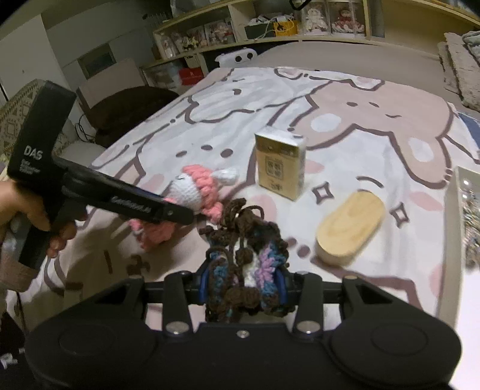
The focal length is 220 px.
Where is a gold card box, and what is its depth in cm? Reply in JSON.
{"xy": [280, 162], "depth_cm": 23.1}
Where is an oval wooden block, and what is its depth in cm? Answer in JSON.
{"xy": [351, 228], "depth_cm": 19.7}
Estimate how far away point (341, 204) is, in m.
0.217
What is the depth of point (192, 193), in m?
0.227
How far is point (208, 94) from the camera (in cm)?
51.5
